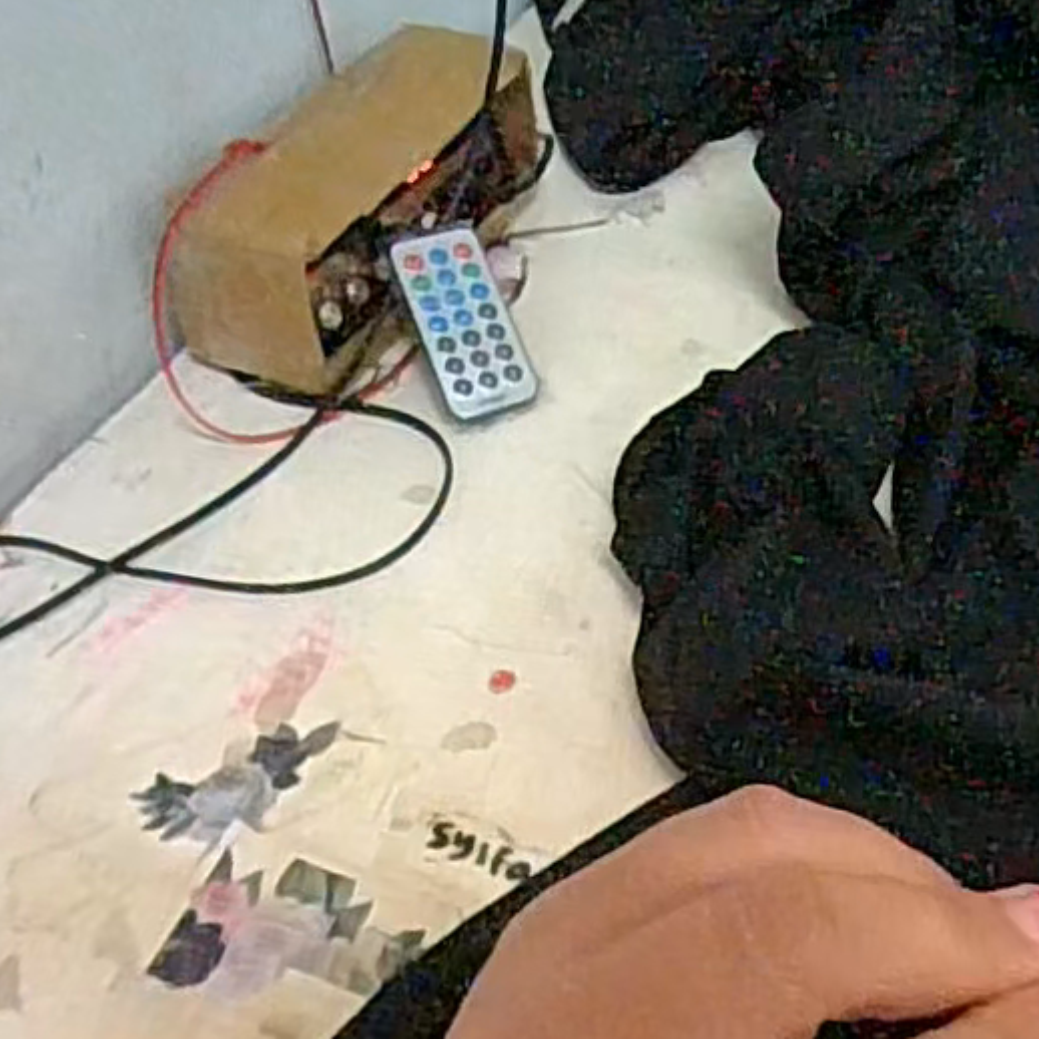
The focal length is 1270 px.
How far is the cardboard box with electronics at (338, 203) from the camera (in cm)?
57.1
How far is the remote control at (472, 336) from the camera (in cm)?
53.9
